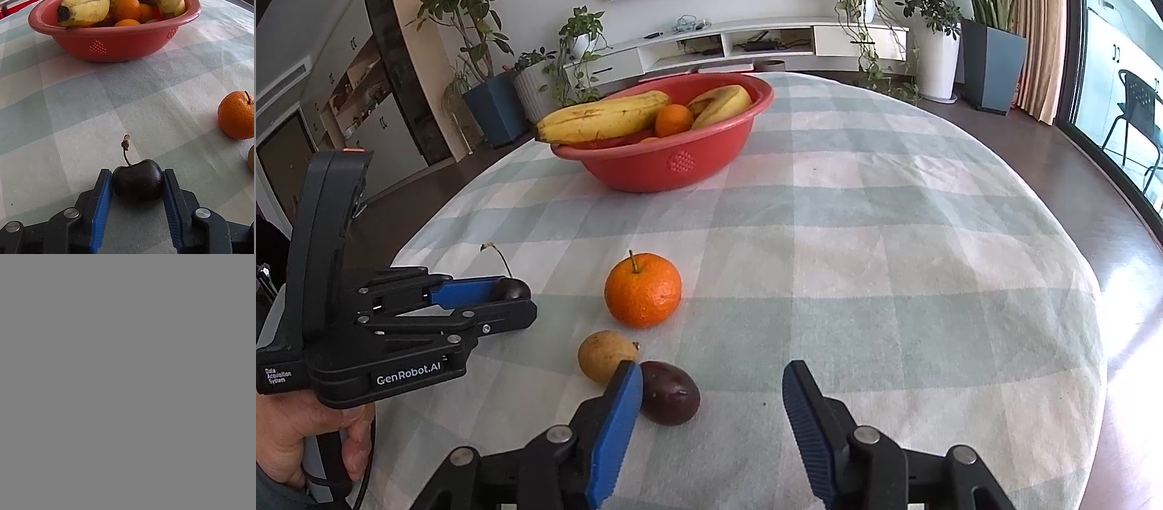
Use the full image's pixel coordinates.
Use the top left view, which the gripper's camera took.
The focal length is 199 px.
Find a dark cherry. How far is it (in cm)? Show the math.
Location: (138, 184)
Opposite edges: (119, 166), (163, 179)
Size in the image = √((163 − 119)² + (179 − 166)²) = 46 px
Real size ≈ 2.6 cm
Distance from the camera = focal length × real size / size in the image = 199 × 2.6 / 46 = 11.2 cm
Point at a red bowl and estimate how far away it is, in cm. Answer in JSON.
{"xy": [110, 43], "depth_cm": 15.8}
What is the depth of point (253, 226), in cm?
6.4
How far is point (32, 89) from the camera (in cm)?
17.9
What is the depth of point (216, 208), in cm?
11.6
